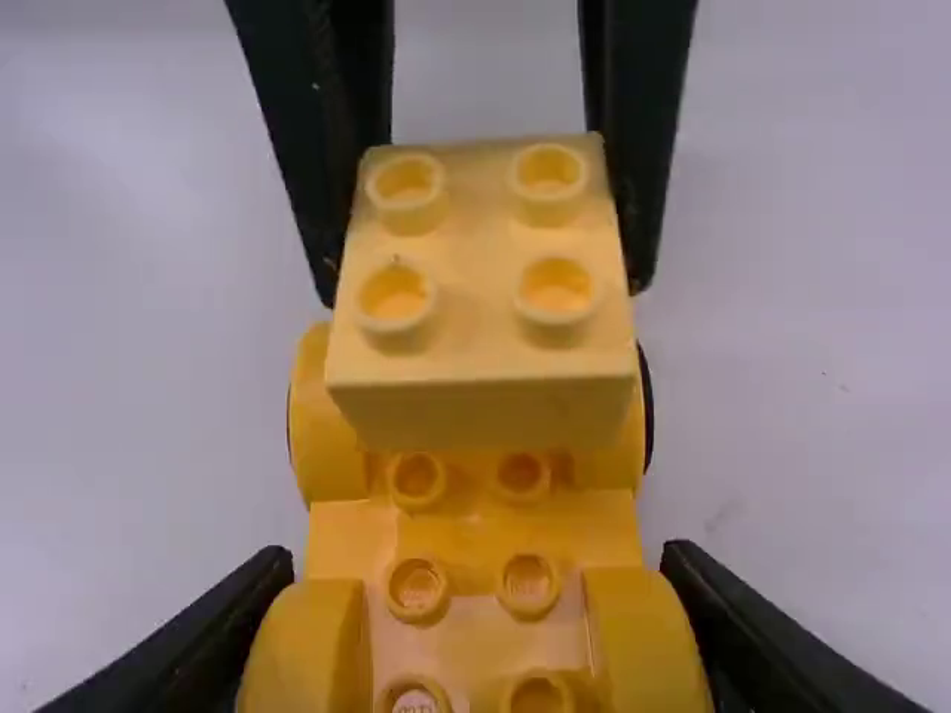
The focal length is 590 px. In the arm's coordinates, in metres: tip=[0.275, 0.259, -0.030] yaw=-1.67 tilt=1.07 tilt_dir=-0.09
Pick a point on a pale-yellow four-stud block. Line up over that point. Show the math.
Pale-yellow four-stud block: at (479, 409)
Spot straight below the gripper: (481, 576)
Gap right in the image ~ 0.001 m
Gap up in the image ~ 0.007 m
Image right, in the arm's axes = (cos(yaw), sin(yaw)) = (cos(-1.67), sin(-1.67)) = (-0.099, -0.995)
Image up, in the arm's axes = (-sin(yaw), cos(yaw)) = (0.995, -0.099)
Move = gap right * image right + gap up * image up = 0.001 * (-0.099, -0.995) + 0.007 * (0.995, -0.099) = (0.007, -0.002) m
Goal = tip + move = (0.275, 0.259) + (0.007, -0.002) = (0.282, 0.257) m
Distance to move = sqrt(0.007**2 + (-0.002)**2) = 0.007 m
Lined up to begin with (within 0.02 m)? 0.007 < 0.02, so yes
